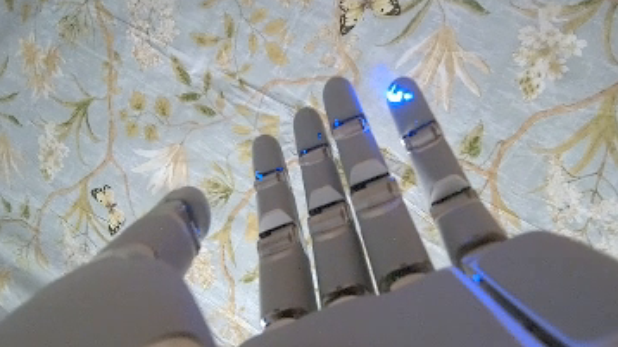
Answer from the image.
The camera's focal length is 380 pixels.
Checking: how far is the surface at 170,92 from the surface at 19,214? about 40.5 centimeters
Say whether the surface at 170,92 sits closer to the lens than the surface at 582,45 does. no
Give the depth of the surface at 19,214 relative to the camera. about 74.2 centimeters
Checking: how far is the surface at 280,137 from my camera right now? about 58.5 centimeters
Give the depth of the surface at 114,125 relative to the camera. about 66.9 centimeters
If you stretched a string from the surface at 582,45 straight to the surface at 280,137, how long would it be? about 39.6 centimeters
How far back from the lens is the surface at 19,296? about 75.0 centimeters
